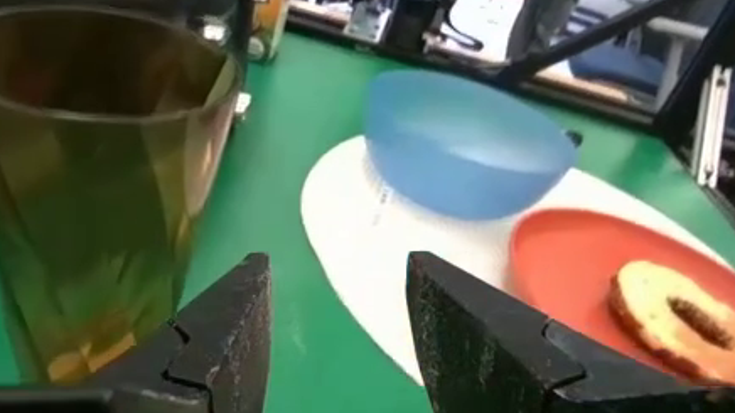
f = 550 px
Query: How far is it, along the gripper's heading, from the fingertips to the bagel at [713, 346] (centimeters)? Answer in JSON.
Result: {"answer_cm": 18.7}
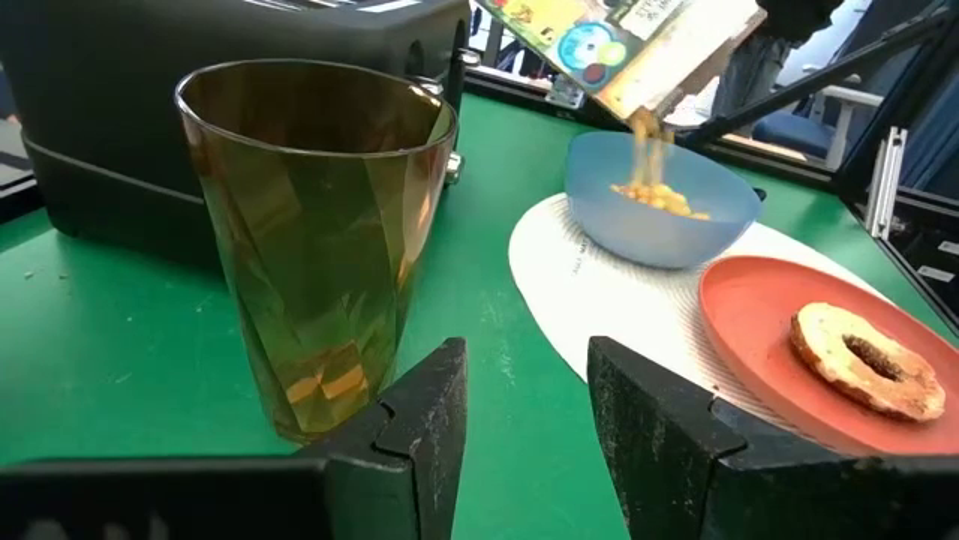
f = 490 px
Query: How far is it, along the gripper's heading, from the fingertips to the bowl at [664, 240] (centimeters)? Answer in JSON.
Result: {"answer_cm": 26.9}
